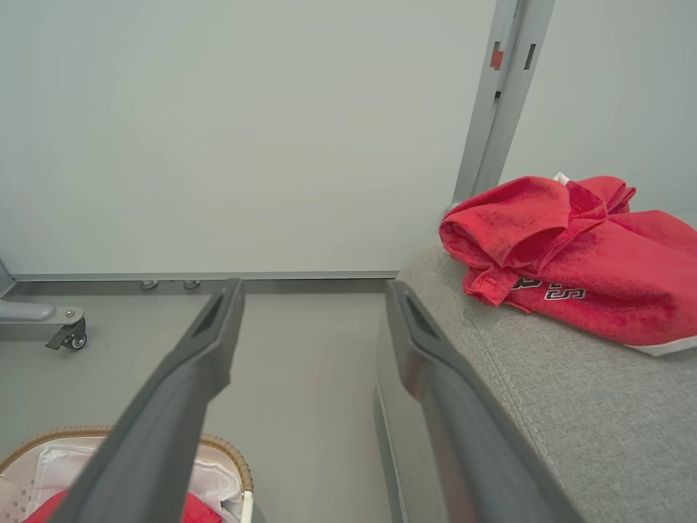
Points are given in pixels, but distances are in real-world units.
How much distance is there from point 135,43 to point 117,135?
0.152m

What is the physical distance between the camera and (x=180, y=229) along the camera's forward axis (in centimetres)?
67.1

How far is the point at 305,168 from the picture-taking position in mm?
631

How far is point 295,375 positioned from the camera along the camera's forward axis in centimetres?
63.7

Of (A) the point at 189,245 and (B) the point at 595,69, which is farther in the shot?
(A) the point at 189,245

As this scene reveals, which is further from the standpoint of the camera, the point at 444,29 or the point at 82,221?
the point at 82,221

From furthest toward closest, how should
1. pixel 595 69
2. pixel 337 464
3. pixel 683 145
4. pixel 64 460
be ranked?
pixel 683 145, pixel 595 69, pixel 337 464, pixel 64 460

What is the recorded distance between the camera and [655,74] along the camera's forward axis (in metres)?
0.600

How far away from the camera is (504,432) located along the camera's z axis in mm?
65

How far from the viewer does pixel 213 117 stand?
561mm

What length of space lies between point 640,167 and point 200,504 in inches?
34.83

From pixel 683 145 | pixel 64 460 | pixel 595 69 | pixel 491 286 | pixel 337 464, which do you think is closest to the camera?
pixel 491 286

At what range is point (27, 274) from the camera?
0.691 m

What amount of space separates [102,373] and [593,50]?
0.984 metres

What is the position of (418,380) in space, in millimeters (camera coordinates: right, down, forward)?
(16, 27, 84)

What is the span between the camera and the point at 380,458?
53.0 cm

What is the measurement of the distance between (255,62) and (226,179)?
20.0 centimetres

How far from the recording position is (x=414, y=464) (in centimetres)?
33.4

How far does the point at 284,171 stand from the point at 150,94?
0.249 m

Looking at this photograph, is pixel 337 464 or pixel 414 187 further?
pixel 414 187

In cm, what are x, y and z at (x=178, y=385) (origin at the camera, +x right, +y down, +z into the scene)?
(-3.5, 2.6, 7.0)

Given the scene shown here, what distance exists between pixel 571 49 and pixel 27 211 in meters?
0.991

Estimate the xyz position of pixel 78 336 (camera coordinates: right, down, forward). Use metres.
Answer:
(-0.525, 0.148, 0.625)
